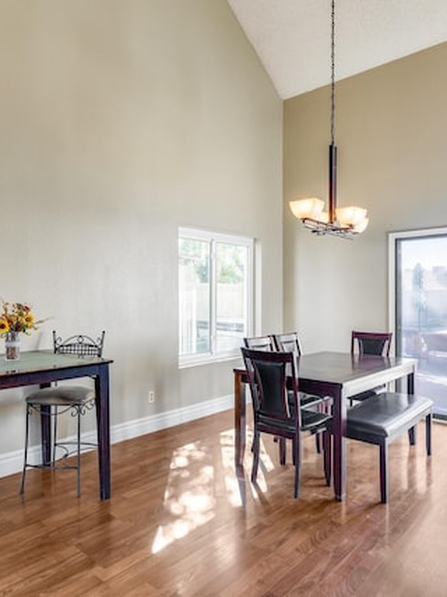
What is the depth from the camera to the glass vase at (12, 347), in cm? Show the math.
Edge pixels: (12, 331), (12, 360)
Real span across the view ≈ 19.5 cm
Span in the image = 360 - 331 = 29 px
Focal length ≈ 440 px
Distance from the camera = focal length × real span / span in the image = 440 × 19.5 / 29 = 295.9 cm
